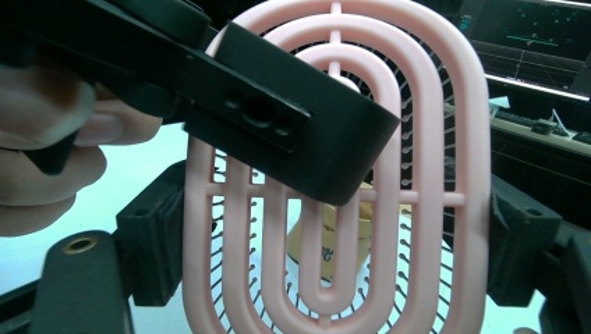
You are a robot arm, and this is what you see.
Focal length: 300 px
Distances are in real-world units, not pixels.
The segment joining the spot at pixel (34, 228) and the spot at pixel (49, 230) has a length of 0.210 m.
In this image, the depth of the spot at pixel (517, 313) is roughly 0.298 m.
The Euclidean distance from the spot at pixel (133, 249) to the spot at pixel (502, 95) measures 1.731 m.
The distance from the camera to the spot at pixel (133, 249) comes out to 0.067 m.
